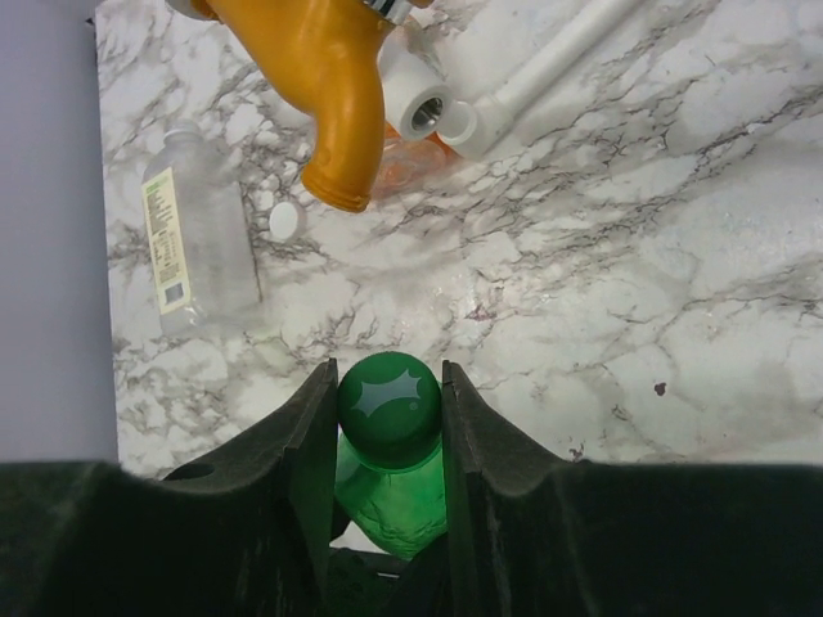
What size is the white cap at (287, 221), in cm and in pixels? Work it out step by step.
Actual span ≈ 3.9 cm
Opposite edges: (287, 202), (287, 241)
Apparent span = 241 − 202 = 39 px
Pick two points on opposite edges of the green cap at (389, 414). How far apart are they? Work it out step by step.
Actual span ≈ 3.3 cm
Opposite edges: (389, 352), (389, 469)
Apparent span = 469 − 352 = 117 px
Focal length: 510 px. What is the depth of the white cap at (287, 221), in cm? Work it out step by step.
Depth = focal length × actual span / apparent span = 510 × 3.9 / 39 = 51.0 cm
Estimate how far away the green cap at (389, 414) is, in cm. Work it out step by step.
Depth = focal length × actual span / apparent span = 510 × 3.3 / 117 = 14.4 cm
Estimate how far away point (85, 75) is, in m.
0.728
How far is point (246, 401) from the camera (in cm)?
55.0
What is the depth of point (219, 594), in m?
0.062
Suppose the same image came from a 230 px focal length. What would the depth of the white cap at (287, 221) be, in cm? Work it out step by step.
Depth = focal length × actual span / apparent span = 230 × 3.9 / 39 = 23.0 cm
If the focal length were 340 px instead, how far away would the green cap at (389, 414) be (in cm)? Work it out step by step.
Depth = focal length × actual span / apparent span = 340 × 3.3 / 117 = 9.6 cm
